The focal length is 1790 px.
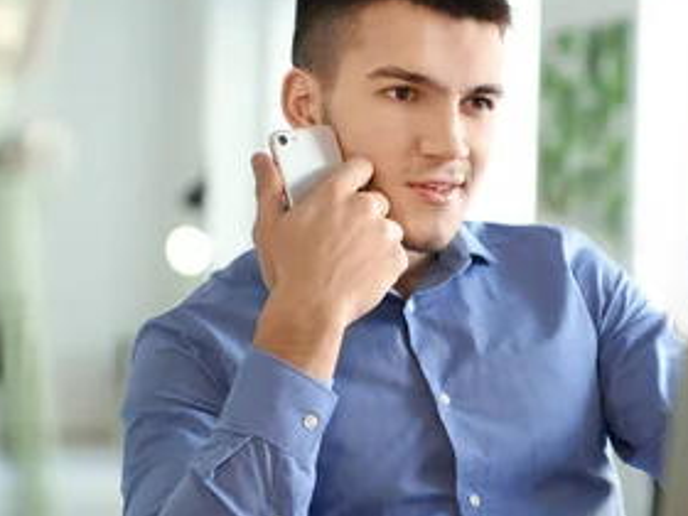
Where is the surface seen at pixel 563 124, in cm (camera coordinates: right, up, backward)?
(68, 41, -552)

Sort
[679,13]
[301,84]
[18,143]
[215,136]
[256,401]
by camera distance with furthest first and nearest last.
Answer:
[215,136], [679,13], [301,84], [256,401], [18,143]

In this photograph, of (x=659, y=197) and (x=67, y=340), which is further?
(x=67, y=340)

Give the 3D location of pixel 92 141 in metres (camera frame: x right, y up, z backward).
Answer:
(-1.42, 0.66, -10.20)

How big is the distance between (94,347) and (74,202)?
852 millimetres

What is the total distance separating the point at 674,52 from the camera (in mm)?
5071

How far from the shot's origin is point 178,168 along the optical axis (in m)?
10.2

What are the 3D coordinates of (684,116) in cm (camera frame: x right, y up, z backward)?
(98, 41, -512)

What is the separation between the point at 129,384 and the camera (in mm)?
1642

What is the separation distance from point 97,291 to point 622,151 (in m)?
5.68

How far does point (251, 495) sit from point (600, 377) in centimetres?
42

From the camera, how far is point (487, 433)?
62.1 inches

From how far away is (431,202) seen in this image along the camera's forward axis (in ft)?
5.27

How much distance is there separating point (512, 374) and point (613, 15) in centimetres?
370

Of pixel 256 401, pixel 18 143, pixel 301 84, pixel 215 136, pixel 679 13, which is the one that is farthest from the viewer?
pixel 215 136

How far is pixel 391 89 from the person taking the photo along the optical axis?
164 cm

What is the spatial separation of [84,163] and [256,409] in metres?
8.95

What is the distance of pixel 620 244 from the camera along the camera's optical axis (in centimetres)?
511

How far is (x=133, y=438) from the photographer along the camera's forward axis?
1.58 metres

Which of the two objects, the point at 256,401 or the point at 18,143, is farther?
the point at 256,401

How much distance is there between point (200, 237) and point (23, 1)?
21.5 ft

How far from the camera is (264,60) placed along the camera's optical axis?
9671 millimetres

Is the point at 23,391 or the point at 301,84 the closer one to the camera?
the point at 23,391
